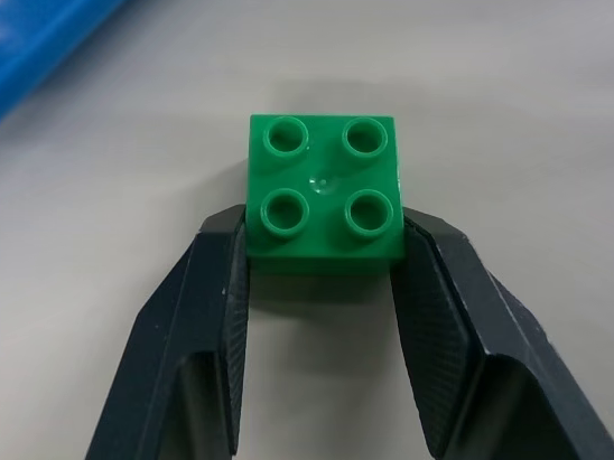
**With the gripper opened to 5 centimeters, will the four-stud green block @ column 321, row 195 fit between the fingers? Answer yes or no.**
Yes.

